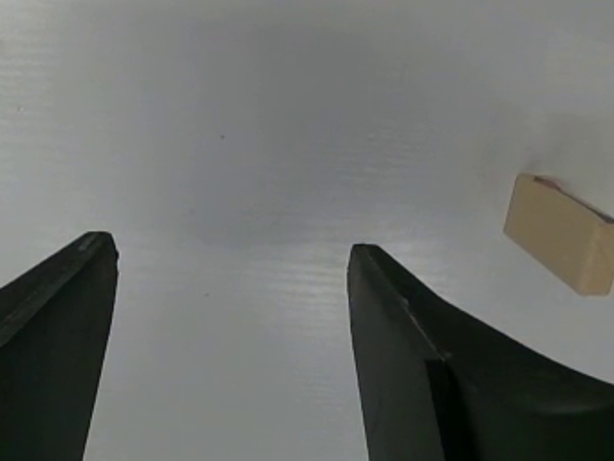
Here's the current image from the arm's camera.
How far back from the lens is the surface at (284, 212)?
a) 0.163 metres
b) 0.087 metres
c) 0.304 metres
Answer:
c
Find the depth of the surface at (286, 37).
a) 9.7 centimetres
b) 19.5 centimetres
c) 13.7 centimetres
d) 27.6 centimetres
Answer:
d
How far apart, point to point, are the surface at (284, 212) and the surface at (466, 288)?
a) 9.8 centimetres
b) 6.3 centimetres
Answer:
a
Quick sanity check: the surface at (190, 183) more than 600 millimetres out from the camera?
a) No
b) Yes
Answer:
a
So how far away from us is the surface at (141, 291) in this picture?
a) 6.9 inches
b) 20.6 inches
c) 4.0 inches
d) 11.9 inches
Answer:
d
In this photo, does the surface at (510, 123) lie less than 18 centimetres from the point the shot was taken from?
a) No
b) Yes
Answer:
a
